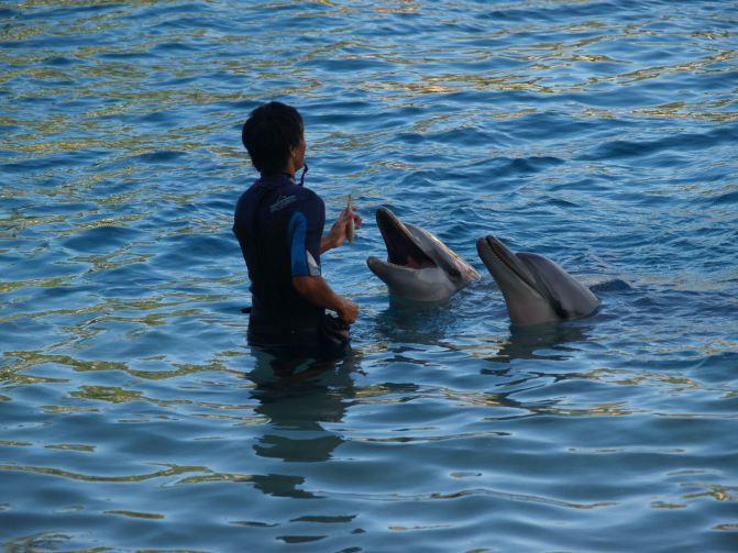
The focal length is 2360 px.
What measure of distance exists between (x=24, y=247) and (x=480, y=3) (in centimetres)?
1908

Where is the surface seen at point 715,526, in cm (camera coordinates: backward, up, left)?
(-921, -98, -135)

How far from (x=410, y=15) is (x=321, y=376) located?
22.7 metres

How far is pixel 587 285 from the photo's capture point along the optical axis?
16.9 meters

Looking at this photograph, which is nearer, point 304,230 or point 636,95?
point 304,230

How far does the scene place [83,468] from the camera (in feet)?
36.1

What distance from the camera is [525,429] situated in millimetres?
11568

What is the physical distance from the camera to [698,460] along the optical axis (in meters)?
10.6

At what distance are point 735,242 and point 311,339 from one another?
23.1ft

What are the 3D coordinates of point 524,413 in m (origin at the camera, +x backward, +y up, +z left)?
(-12.04, -0.70, -0.79)

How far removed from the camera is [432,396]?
1283 centimetres

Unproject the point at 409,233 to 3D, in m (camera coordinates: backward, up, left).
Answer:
(-16.24, 0.30, -0.28)

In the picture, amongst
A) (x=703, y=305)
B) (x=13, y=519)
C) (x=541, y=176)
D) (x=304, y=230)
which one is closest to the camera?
(x=13, y=519)

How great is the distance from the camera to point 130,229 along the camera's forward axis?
19994 mm

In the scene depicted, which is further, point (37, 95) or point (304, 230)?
point (37, 95)

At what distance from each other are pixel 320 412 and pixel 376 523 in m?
2.77

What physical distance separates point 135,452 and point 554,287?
4.73 m

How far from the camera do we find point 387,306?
16.9 meters

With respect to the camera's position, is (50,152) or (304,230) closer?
(304,230)

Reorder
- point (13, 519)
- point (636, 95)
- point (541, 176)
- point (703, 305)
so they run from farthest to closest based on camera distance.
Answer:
point (636, 95), point (541, 176), point (703, 305), point (13, 519)

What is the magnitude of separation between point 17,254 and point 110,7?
18489 mm

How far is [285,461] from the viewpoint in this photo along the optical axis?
1105cm

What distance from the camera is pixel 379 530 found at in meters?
9.49
